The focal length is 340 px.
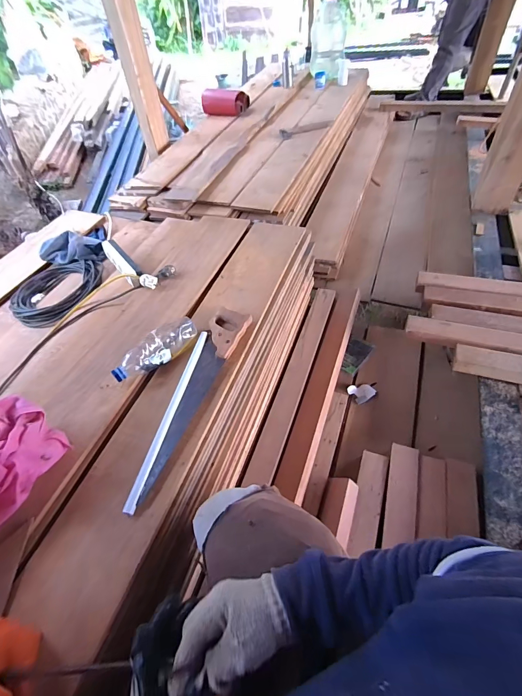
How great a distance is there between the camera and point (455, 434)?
1.00 m

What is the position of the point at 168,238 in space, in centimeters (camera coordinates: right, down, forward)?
(-33.7, -40.0, 124.5)

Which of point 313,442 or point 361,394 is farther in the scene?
point 361,394

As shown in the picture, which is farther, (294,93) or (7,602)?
(294,93)

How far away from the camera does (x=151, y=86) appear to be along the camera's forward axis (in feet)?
5.58

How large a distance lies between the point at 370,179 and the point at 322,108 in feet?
1.97

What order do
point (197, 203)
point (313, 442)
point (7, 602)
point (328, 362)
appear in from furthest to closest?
point (197, 203) > point (328, 362) > point (313, 442) > point (7, 602)

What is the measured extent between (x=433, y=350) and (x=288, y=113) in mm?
1782

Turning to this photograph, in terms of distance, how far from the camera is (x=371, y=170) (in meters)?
2.10

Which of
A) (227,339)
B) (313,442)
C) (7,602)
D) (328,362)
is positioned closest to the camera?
(7,602)

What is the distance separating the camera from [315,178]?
1.71m

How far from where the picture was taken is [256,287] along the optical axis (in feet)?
3.20

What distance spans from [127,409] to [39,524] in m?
0.26

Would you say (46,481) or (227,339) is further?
(227,339)

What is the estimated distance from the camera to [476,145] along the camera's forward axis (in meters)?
2.00

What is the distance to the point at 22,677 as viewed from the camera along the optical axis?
459 mm

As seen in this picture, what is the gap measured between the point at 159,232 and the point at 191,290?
0.45 metres

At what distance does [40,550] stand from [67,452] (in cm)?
17.1

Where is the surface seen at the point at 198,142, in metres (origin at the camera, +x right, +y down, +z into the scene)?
(-0.344, -1.140, 1.883)

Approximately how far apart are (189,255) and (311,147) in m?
1.08

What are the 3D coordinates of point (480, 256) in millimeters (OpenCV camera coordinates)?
(851, -353, 1320)

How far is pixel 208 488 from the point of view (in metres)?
0.72

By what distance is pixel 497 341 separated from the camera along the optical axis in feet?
3.37
